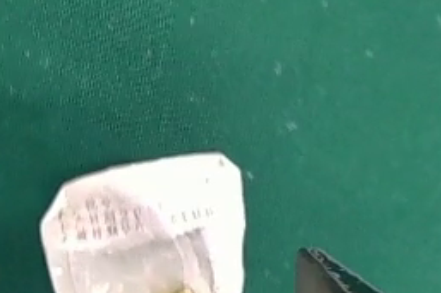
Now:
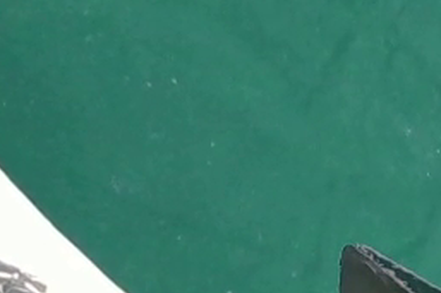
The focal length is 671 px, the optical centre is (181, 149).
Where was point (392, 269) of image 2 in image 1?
on the gripper
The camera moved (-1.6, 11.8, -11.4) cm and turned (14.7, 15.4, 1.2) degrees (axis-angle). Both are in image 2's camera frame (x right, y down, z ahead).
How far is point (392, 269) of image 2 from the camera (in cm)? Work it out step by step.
Same point in image 1: it moves with the camera, so can't triangulate
Depth ≈ 12.6 cm
